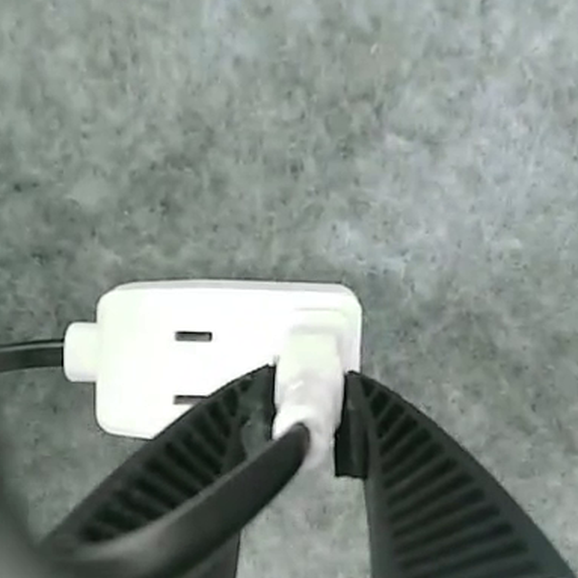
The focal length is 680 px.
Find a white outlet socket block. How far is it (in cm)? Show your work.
Location: (213, 355)
Endpoints: (76, 381), (350, 290)
Span in pixels = √((350 − 76)² + (381 − 290)²) = 289 px
Actual span ≈ 5.5 cm
Distance from the camera = focal length × actual span / span in pixels = 680 × 5.5 / 289 = 12.9 cm
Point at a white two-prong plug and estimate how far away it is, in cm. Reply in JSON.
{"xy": [311, 368], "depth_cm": 11.7}
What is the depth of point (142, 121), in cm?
13.3
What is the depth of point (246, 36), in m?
0.131
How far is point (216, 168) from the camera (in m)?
0.135
